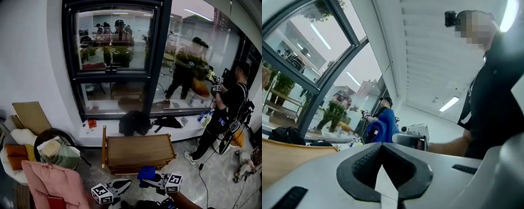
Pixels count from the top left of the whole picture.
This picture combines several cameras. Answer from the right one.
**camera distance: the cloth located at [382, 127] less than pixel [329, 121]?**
Yes

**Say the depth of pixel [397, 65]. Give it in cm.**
I'd say 198.0 cm.

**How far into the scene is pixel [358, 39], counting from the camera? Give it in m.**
I'd estimate 0.881 m.

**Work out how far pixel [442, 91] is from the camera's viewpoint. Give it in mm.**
About 2490 mm from the camera.

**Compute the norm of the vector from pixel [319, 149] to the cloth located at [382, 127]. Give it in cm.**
That's roughly 63.6 cm.

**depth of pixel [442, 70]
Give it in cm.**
That's 186.5 cm.

